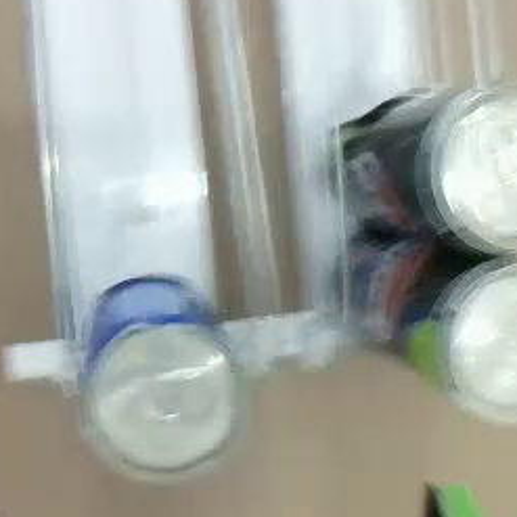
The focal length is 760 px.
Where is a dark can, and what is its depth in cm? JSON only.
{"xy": [495, 329], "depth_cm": 23.2}
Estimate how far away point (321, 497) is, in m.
0.393
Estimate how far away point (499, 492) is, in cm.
40.6
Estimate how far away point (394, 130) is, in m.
0.260
